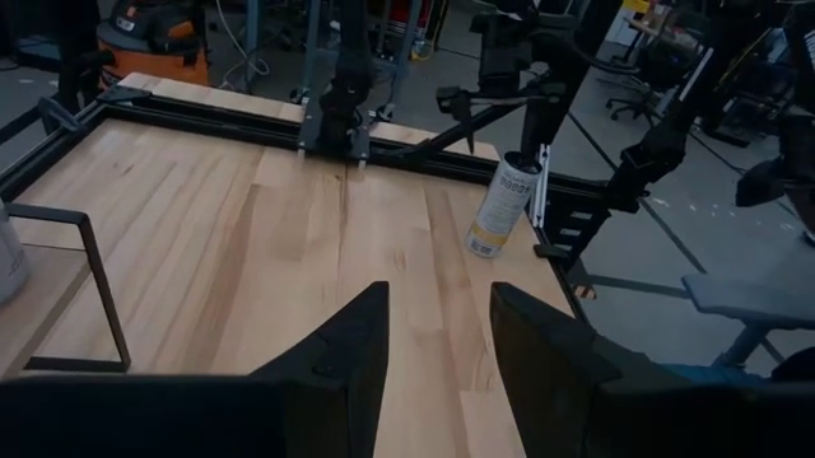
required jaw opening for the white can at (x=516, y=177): 5.3 centimetres
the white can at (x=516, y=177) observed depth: 54.7 centimetres
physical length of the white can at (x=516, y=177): 15.3 centimetres
